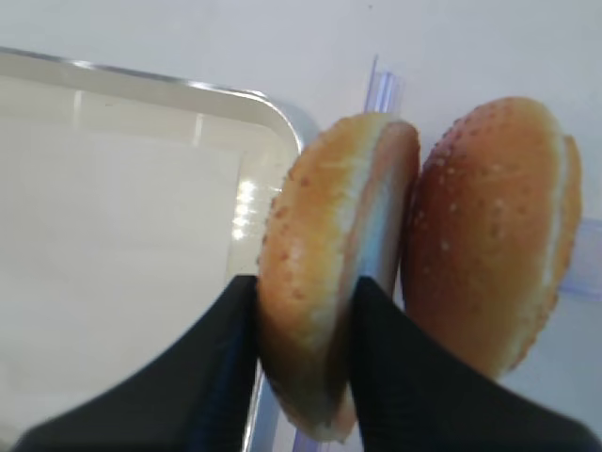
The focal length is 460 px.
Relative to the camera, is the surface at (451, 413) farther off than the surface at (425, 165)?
No
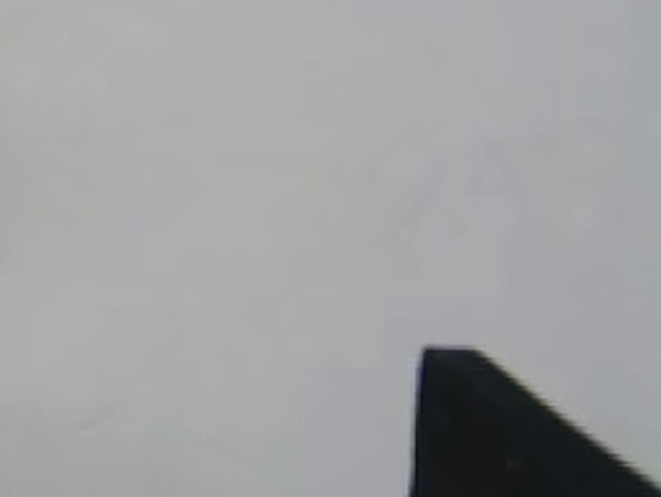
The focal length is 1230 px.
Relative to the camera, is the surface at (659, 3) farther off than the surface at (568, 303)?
Yes
